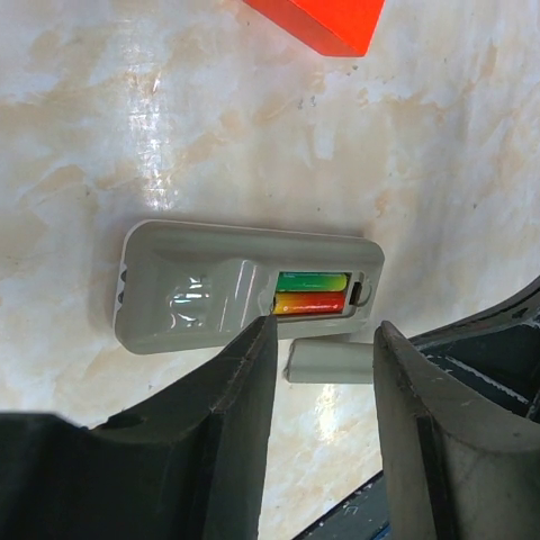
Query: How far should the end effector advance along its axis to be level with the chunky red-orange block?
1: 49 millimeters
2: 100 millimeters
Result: 2: 100 millimeters
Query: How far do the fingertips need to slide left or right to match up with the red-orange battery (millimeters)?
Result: left by 13 millimeters
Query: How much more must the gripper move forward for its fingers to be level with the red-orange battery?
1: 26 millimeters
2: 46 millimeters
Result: 2: 46 millimeters
